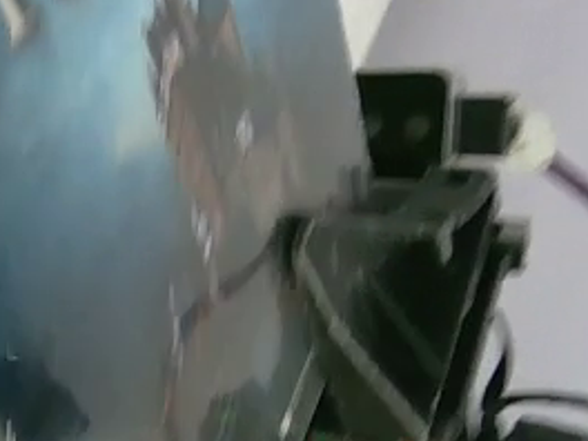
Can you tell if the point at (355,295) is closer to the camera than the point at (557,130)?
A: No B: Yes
B
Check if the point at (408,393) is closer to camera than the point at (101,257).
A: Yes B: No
B
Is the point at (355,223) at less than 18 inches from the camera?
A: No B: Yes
B
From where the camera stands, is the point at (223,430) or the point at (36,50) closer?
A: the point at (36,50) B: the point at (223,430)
A
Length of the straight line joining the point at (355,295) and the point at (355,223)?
0.7 inches
